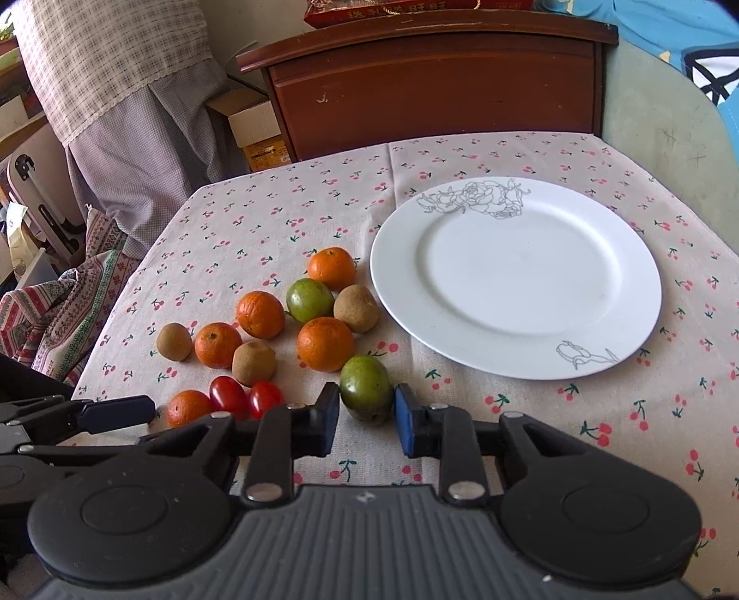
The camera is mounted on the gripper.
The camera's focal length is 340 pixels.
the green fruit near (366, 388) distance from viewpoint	138 mm
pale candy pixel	no pale candy in view
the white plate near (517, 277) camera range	207 mm
